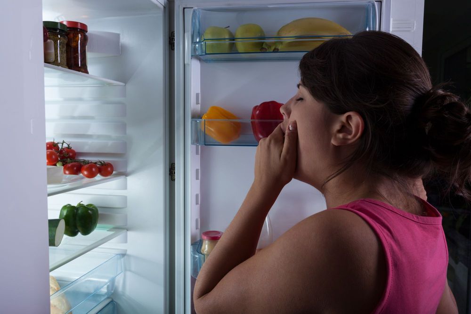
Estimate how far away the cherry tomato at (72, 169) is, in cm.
144.5
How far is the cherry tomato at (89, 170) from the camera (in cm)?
142.6
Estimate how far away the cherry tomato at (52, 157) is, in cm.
141.3
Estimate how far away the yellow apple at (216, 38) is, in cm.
127.5
